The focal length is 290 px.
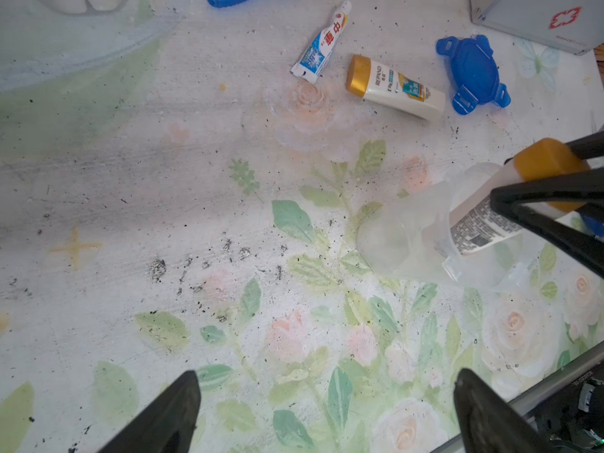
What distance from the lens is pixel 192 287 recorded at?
256mm

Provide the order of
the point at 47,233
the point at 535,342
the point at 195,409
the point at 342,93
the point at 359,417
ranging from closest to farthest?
the point at 195,409, the point at 47,233, the point at 359,417, the point at 342,93, the point at 535,342

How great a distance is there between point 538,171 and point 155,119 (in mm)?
289

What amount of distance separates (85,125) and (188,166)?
0.08 m

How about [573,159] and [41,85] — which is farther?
[41,85]

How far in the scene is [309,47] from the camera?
1.001 ft

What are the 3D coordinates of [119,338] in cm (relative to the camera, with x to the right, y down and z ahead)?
(-14.0, 8.2, 23.9)

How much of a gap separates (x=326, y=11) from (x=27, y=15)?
10.59 inches

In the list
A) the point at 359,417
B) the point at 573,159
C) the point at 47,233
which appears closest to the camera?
the point at 573,159

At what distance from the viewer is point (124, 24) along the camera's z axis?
270 millimetres

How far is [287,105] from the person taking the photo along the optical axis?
0.30 m

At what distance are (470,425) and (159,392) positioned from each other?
237 millimetres

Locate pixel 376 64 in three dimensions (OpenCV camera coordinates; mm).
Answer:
(83, -169, 311)

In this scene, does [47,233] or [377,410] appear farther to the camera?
[377,410]

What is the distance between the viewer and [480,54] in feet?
1.24

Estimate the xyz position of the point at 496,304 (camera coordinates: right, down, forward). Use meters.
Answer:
(0.249, 0.094, 0.341)

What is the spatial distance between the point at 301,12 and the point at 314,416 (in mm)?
392

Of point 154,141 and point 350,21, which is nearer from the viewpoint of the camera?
point 154,141

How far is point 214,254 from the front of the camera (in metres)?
0.26

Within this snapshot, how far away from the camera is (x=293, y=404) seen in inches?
10.45

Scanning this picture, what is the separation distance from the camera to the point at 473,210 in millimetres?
173

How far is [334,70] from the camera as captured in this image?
1.056ft

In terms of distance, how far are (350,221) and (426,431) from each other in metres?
0.23
